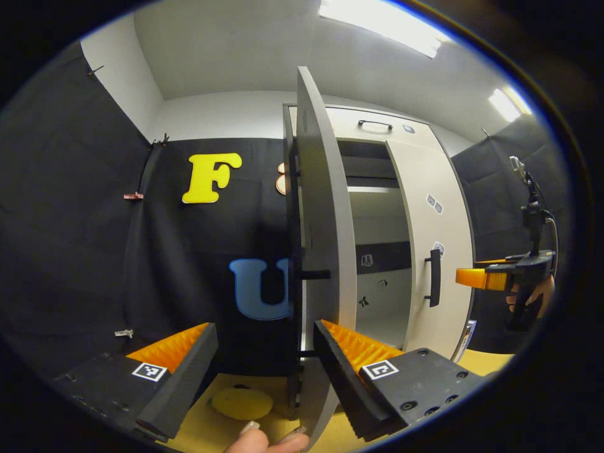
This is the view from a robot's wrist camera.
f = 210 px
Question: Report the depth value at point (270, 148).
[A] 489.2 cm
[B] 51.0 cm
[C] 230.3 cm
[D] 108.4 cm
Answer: [D] 108.4 cm

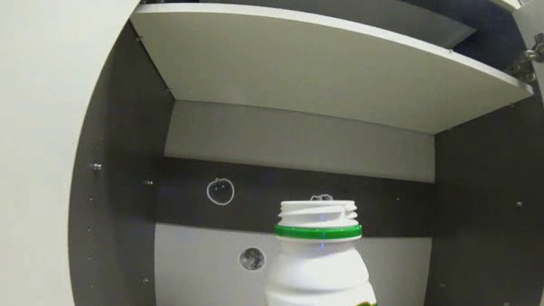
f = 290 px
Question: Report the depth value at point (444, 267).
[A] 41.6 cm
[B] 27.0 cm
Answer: [A] 41.6 cm

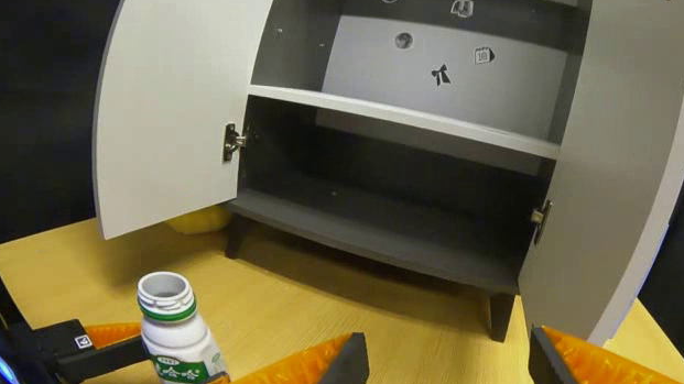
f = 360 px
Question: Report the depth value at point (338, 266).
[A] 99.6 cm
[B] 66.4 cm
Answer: [B] 66.4 cm

